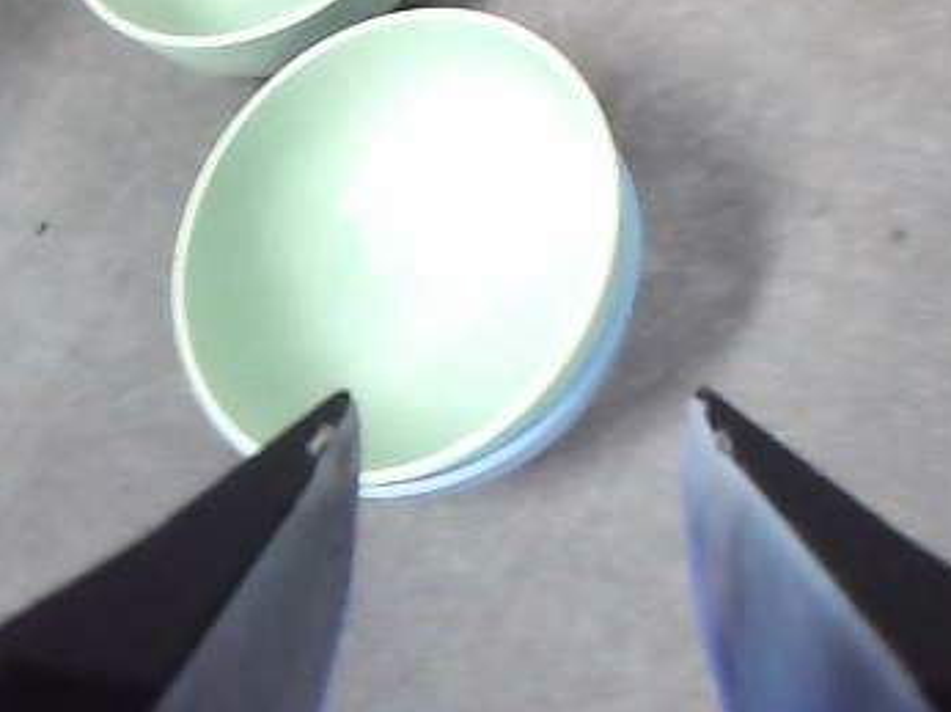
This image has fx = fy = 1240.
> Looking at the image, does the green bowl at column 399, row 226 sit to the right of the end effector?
Nope.
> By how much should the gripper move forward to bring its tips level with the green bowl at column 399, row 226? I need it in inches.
Roughly 10.0 inches.
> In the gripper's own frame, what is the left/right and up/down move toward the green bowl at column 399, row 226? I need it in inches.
Left by 1.6 inches, down by 3.4 inches.
